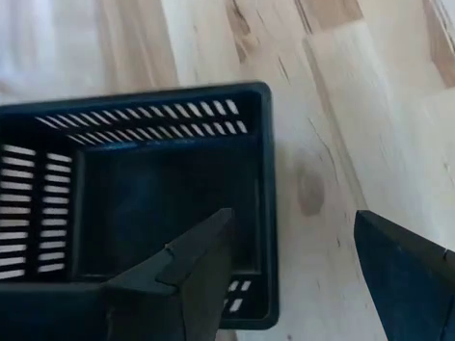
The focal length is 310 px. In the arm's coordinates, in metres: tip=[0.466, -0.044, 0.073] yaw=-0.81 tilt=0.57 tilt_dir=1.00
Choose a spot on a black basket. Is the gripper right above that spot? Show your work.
Black basket: at (117, 168)
Where the gripper would land: (310, 228)
Gap right in the picture: about -0.130 m
Gap up in the picture: about 0.041 m
Picture right, in the arm's axes = (cos(yaw), sin(yaw)) = (cos(-0.81), sin(-0.81)) = (0.689, -0.724)
Picture up, in the arm's axes = (-sin(yaw), cos(yaw)) = (0.724, 0.689)
Move = gap right * picture right + gap up * picture up = -0.130 * (0.689, -0.724) + 0.041 * (0.724, 0.689) = (-0.060, 0.122) m
Goal = tip + move = (0.466, -0.044) + (-0.060, 0.122) = (0.406, 0.078) m
Length of the move = sqrt((-0.060)^2 + 0.122^2) = 0.136 m
Lined up (within 0.02 m)? 0.136 >= 0.02, so no
